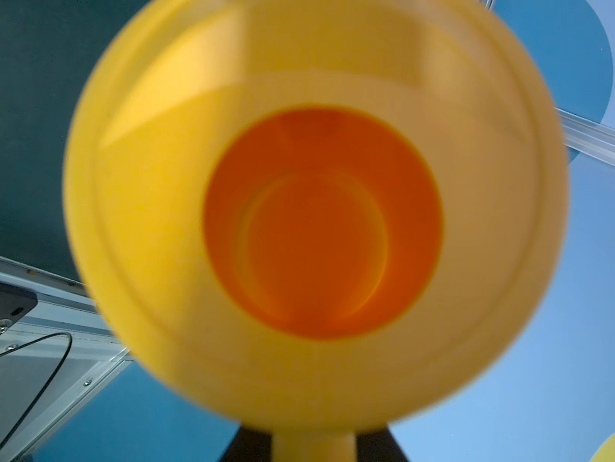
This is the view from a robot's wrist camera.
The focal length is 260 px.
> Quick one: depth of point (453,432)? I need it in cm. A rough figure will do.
Approx. 35 cm.
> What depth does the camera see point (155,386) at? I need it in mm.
Approx. 439 mm.
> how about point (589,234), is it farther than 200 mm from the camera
Yes.
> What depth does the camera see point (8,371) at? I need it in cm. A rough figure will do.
Approx. 31 cm.
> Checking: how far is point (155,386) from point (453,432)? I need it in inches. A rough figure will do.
Approx. 18 in.
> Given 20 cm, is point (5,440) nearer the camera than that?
No.
